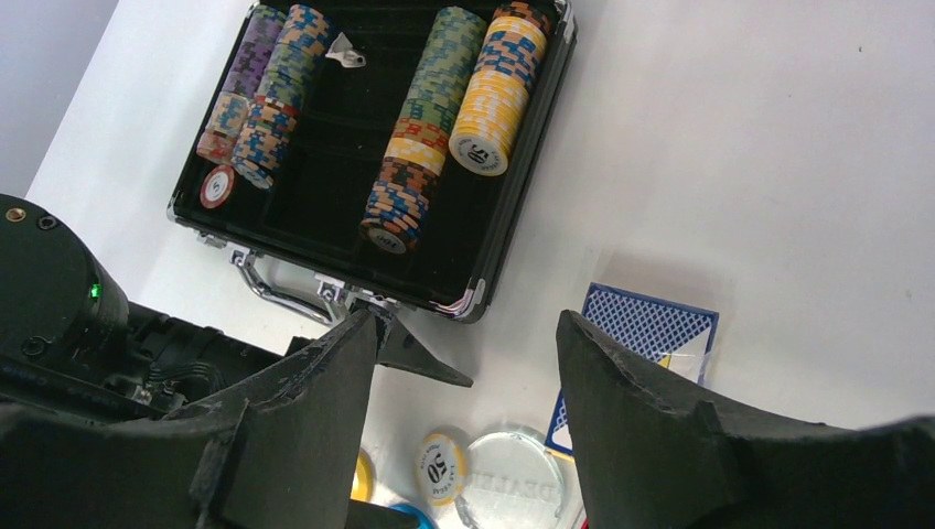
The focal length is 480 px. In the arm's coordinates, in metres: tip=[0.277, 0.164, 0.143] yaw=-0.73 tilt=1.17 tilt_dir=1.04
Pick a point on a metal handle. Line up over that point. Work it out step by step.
Metal handle: pixel (325, 314)
Going straight down, the gripper lands at: (569, 346)
Error right in the image ≈ -0.171 m
Error up in the image ≈ 0.026 m
Image right, in the arm's axes = (cos(yaw), sin(yaw)) = (cos(-0.73), sin(-0.73)) = (0.745, -0.667)
Image up, in the arm's axes = (-sin(yaw), cos(yaw)) = (0.667, 0.745)
Move = error right × image right + error up × image up = -0.171 × (0.745, -0.667) + 0.026 × (0.667, 0.745) = (-0.110, 0.133) m
New position = tip + move = (0.277, 0.164) + (-0.110, 0.133) = (0.167, 0.297) m
Distance to move = √((-0.110)² + 0.133²) = 0.173 m
Lined up already (within 0.02 m)? 0.173 ≥ 0.02, so no
